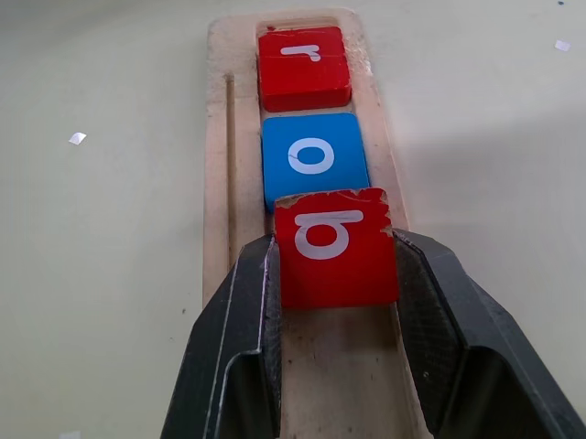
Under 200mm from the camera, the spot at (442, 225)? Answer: yes
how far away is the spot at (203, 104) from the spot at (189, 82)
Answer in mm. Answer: approx. 13mm
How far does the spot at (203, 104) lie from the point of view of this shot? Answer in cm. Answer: approx. 13.6cm
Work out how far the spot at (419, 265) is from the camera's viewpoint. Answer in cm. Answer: approx. 7.5cm
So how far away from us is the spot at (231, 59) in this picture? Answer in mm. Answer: approx. 140mm
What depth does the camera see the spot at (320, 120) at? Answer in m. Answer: approx. 0.119m
